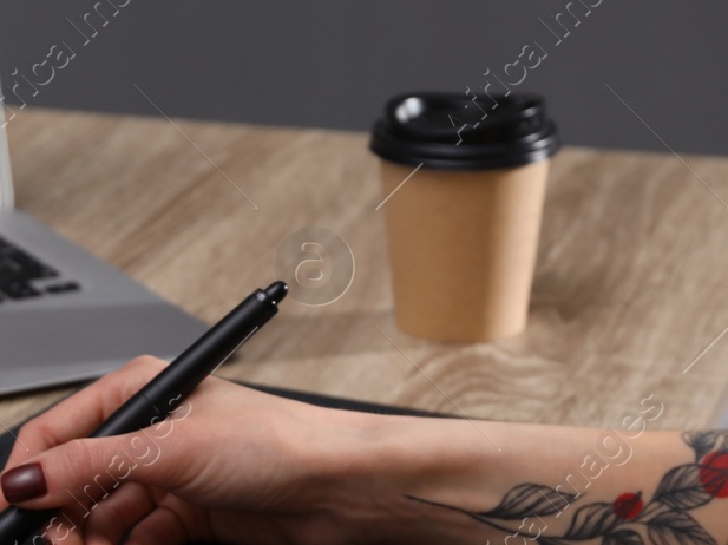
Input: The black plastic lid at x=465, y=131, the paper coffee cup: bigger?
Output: Looking at the black plastic lid at x=465, y=131 and the paper coffee cup, the one that is larger in reality is the paper coffee cup.
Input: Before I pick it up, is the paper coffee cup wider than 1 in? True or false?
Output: True.
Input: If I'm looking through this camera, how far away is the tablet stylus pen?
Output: The range from the camera to the tablet stylus pen is 36.7 in.
